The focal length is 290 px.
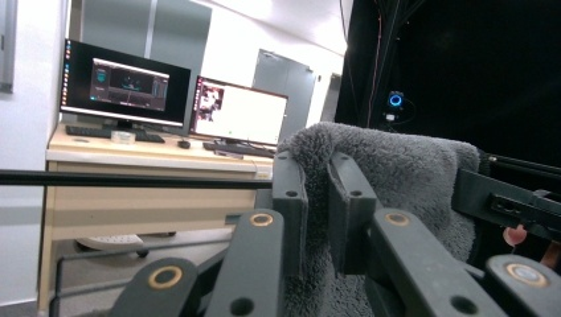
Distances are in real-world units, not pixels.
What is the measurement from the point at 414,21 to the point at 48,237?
1.976 metres

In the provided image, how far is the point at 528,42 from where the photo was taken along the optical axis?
1073 millimetres

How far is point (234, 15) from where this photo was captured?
14.351ft

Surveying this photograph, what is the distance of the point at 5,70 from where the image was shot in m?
0.965

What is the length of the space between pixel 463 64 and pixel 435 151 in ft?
4.575

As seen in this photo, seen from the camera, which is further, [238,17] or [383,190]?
[238,17]

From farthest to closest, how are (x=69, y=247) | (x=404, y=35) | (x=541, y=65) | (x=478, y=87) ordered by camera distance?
(x=69, y=247) → (x=404, y=35) → (x=478, y=87) → (x=541, y=65)

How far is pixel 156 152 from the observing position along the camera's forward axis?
1361 millimetres

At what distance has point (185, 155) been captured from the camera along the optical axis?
1.433 meters

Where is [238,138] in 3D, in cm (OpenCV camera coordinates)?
(-28.0, -13.8, 191.1)

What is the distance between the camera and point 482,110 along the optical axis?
1215 mm

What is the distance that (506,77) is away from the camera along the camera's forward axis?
3.733 ft

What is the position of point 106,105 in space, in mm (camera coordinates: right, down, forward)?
(-931, -287, 1523)

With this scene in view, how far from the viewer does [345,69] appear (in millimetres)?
1439

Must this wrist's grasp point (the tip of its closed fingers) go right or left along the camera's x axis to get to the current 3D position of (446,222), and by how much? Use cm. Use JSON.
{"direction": "right", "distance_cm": 8.4}

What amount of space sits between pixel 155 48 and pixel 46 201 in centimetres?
108.0

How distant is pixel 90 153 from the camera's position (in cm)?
116.4

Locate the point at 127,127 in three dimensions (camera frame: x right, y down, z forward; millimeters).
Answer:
(-884, -181, 1649)

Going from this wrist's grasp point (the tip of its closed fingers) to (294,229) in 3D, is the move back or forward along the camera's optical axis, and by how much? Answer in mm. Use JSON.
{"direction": "back", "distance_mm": 34}

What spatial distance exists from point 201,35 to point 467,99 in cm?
160.3

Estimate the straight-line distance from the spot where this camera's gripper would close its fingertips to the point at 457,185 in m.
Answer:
0.103

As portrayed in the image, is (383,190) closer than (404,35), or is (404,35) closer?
(383,190)

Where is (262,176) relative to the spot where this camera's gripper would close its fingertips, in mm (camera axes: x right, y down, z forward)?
(-115, 94, 1539)

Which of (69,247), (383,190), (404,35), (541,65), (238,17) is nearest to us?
(383,190)

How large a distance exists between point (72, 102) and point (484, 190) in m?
1.761

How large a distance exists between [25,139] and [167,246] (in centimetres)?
110.2
